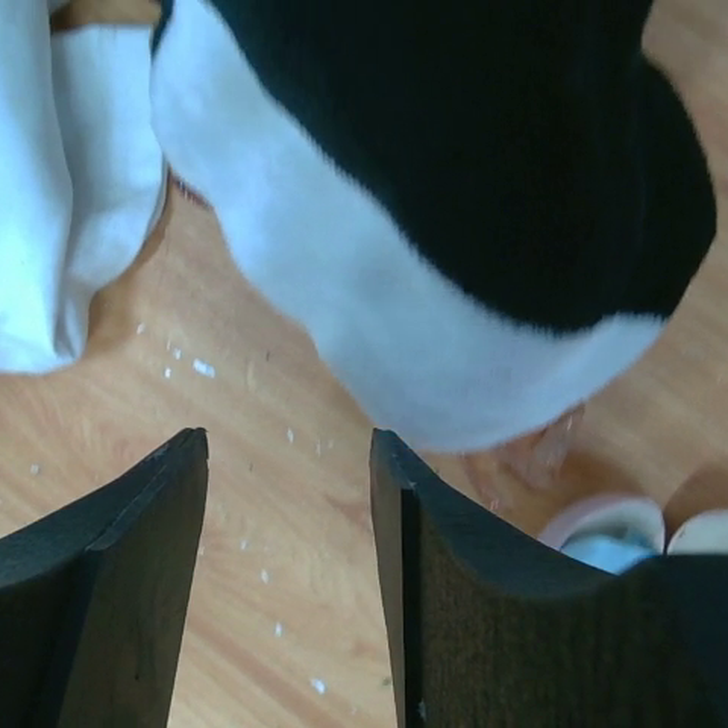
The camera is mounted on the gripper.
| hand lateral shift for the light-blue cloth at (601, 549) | right: 95mm |
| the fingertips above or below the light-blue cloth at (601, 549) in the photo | above |
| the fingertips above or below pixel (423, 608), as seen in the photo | above |
